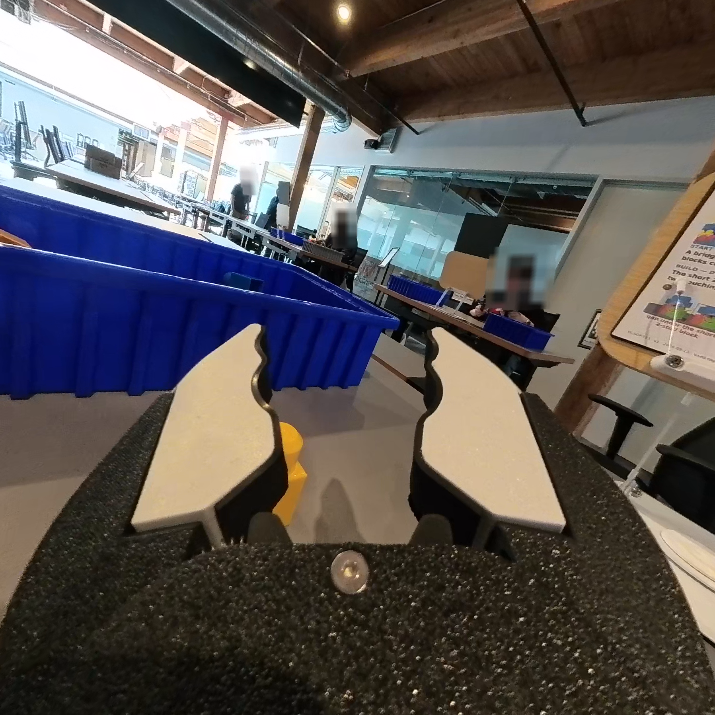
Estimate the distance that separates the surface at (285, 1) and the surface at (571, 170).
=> 3853 mm.
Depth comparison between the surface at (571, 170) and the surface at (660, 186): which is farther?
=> The surface at (571, 170).
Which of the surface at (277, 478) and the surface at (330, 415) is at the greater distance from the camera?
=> The surface at (330, 415).
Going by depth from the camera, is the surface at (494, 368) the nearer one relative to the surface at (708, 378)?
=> Yep.
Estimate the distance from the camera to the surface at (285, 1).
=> 3703 mm.
